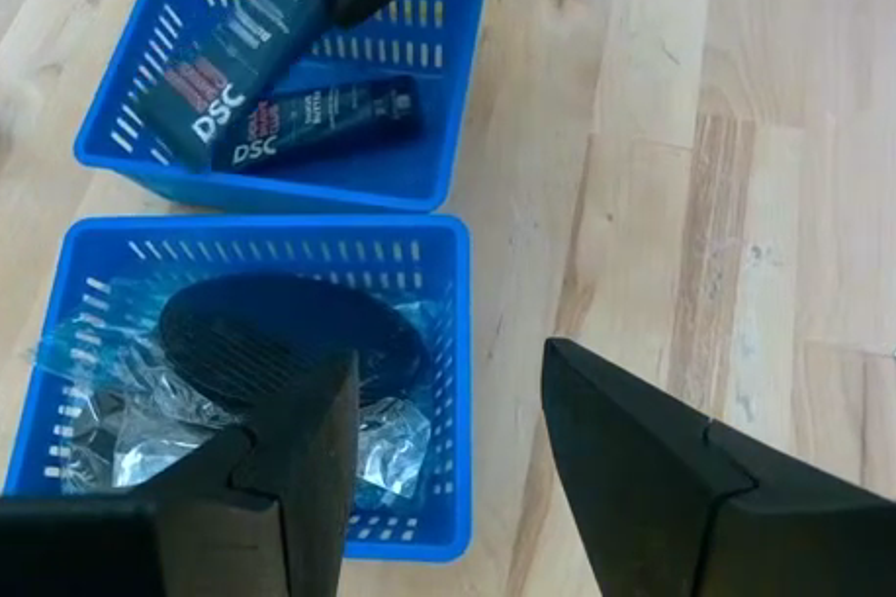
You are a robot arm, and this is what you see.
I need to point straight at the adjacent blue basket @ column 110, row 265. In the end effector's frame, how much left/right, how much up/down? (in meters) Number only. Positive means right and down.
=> -0.120, 0.035
